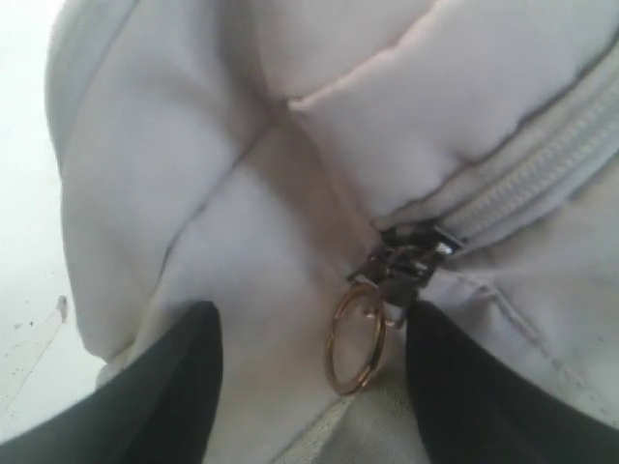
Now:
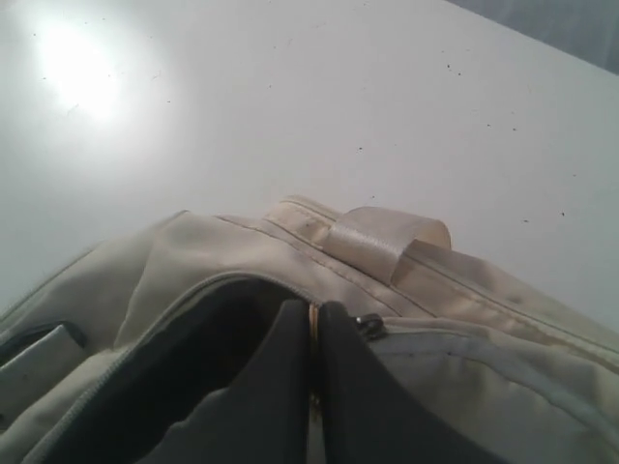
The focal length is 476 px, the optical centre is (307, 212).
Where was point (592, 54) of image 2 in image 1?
out of view
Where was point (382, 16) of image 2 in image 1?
out of view
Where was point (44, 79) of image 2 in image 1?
out of view
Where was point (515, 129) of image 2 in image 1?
out of view
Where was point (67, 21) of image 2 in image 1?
out of view
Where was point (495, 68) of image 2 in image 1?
out of view
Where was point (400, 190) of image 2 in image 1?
out of view
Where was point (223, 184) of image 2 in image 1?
out of view
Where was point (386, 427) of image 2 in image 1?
on the gripper
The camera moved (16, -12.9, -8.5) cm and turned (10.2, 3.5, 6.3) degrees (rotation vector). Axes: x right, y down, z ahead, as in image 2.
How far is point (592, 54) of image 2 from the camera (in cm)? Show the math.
Same point in image 1: out of view, so can't triangulate
Depth by eye ≈ 45.0 cm
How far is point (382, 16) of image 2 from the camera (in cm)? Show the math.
Same point in image 1: out of view, so can't triangulate
Depth by eye ≈ 55.7 cm
